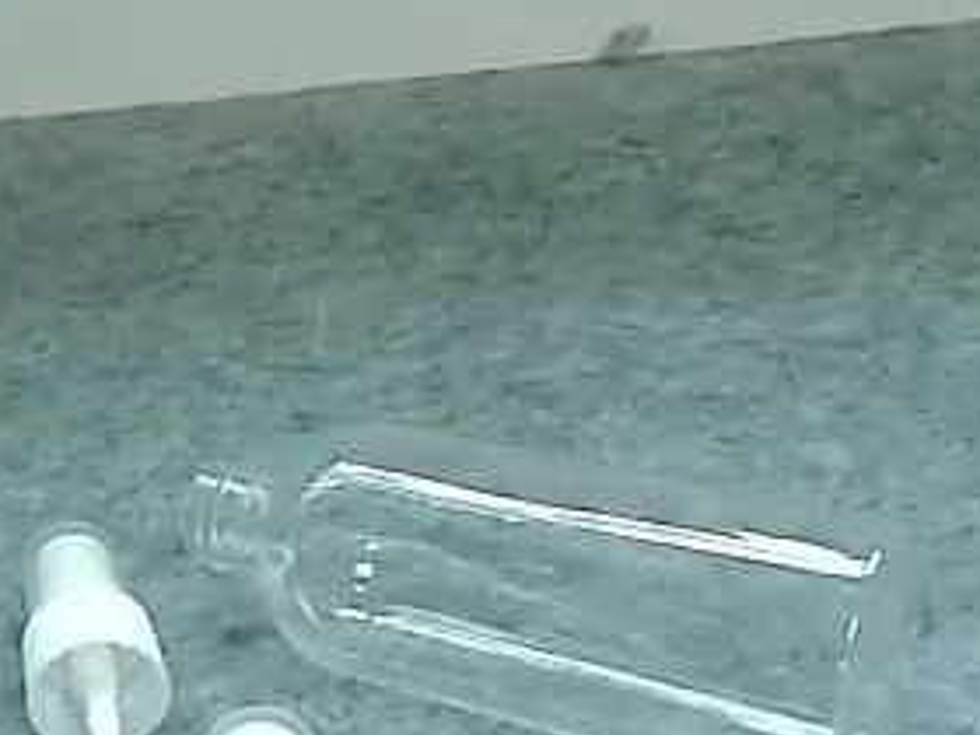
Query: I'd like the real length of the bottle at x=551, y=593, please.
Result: I'd say 4in.
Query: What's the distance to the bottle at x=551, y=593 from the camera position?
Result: 10in.
